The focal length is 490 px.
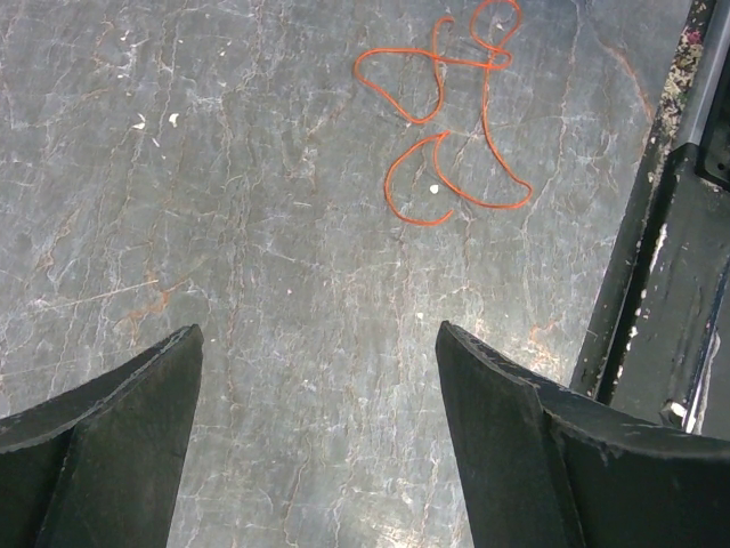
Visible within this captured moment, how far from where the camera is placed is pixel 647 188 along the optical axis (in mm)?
428

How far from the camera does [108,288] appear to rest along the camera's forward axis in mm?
327

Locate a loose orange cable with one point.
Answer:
(484, 114)

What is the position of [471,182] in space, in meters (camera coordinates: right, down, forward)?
(0.082, -0.072, 0.391)

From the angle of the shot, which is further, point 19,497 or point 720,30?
point 720,30

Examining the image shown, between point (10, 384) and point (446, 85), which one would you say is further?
point (446, 85)

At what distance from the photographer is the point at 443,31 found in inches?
16.12

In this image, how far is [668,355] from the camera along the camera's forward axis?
396 mm

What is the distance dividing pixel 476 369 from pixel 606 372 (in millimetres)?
324

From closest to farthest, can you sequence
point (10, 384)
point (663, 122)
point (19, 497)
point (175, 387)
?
1. point (19, 497)
2. point (175, 387)
3. point (10, 384)
4. point (663, 122)

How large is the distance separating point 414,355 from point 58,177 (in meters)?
0.286

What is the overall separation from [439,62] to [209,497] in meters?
0.370

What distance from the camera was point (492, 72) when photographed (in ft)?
1.350

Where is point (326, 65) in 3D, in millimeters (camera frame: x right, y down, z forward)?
(-31, -164, 385)

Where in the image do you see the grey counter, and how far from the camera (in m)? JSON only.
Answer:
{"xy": [63, 171], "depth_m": 0.334}

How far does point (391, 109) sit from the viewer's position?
0.389 meters

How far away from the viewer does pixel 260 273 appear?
1.144 feet

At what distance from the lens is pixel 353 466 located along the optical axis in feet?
1.112

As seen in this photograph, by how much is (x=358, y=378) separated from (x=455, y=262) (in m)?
0.114
